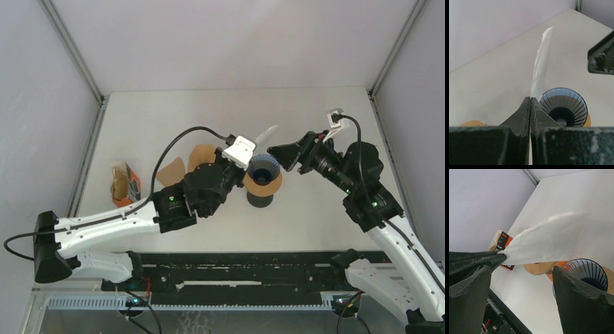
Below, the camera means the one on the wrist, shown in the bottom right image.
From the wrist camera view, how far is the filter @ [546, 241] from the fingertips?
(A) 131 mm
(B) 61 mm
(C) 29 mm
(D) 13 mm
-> B
